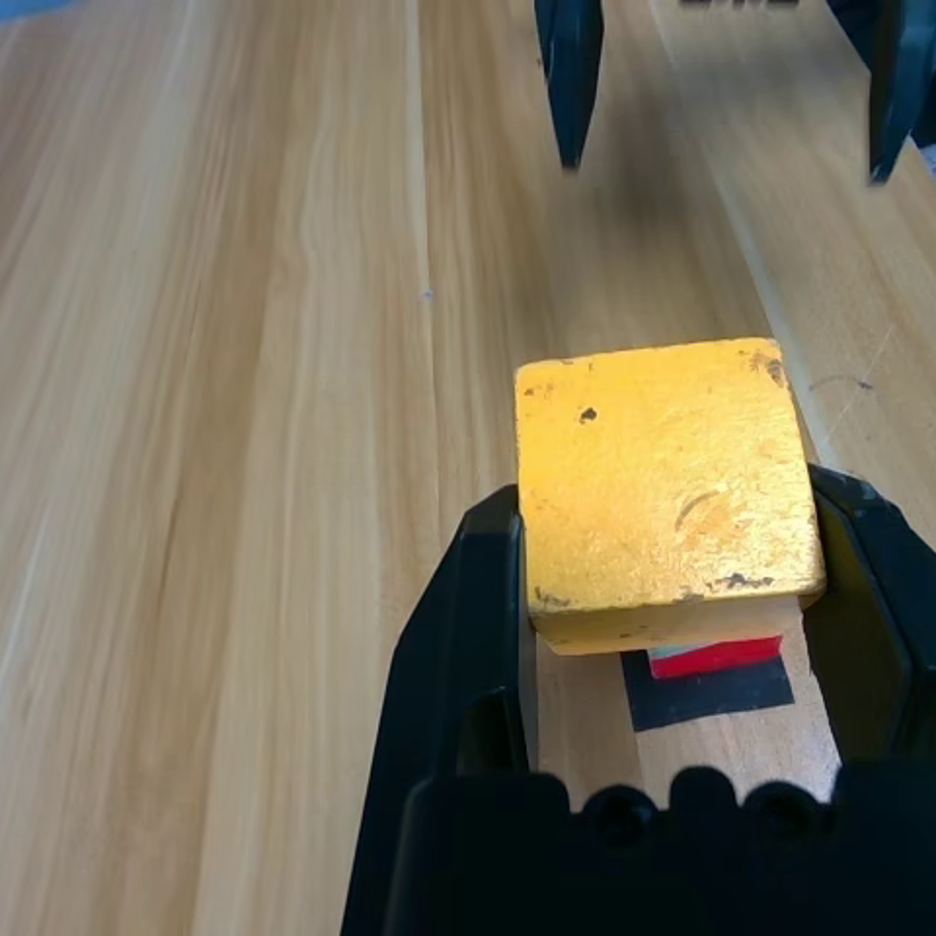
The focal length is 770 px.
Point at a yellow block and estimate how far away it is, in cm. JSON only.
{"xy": [663, 478], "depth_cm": 10.9}
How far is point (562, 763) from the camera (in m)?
0.234
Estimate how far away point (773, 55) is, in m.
0.405
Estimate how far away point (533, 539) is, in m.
0.108
